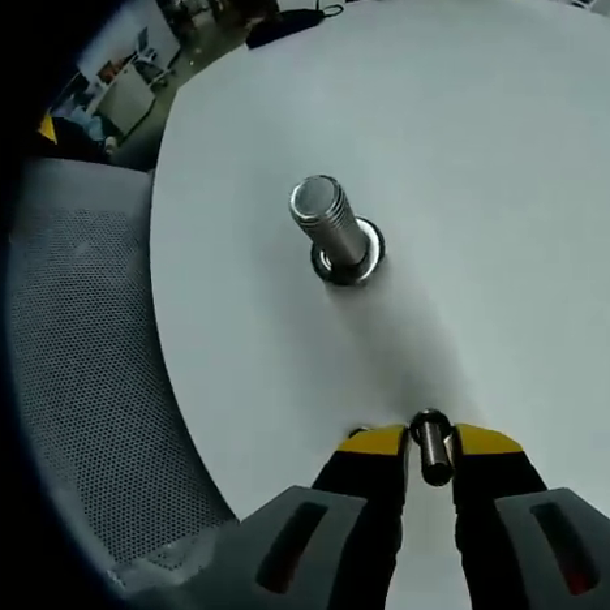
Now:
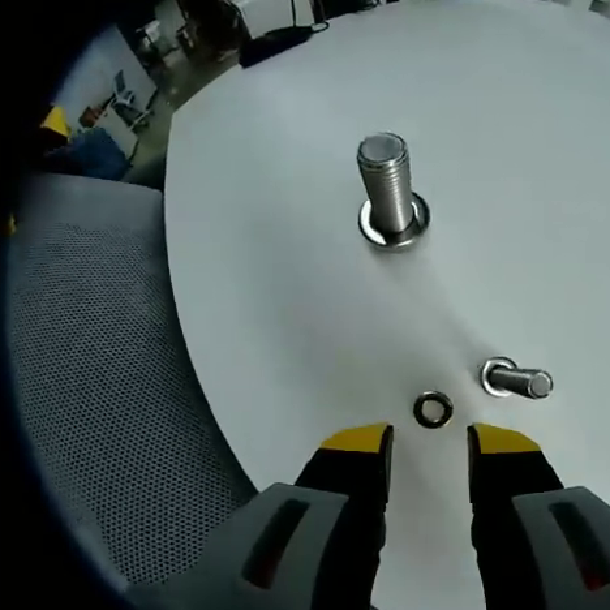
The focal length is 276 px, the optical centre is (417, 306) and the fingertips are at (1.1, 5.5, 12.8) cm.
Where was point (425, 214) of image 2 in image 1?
[380, 249]
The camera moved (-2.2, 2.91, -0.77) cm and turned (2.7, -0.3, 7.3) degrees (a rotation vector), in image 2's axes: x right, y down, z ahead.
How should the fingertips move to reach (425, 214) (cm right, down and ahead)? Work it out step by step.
Match in image 1: (380, 249)
Lens distortion: small
With the camera's turn undone = (380, 249) rotated by (-2.7, 0.3, -7.3) degrees = (376, 267)
Disparity in y = 267 − 214 = 53 px
Pixels from centre = 267 − 306 = -39 px
Depth = (focal length × move down − pixels from centre × move ahead) / disparity = (276 × 2.91 − (-39) × (-0.77)) / 53 = (803.16 − 30.03) / 53 = 773.13 / 53 = 14.6 cm
Right of the camera ≈ 0.4 cm
Down from the camera ≈ -5.1 cm
Offset = (right, down, depth) − fingertips = (0.4, -5.1, 14.6) − (1.1, 5.5, 12.8) = (-0.7, -10.6, 1.8) cm
Between the fingers? no
